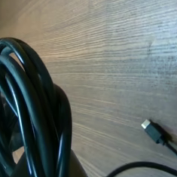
Is the small plug @ (154, 132) or is the point at (88, 67) the farther one from the camera?
point at (88, 67)
Range to the point at (83, 139) in mm? Digits only.
308
Say the depth of the point at (149, 52). I need it in mm. Digits only.
225
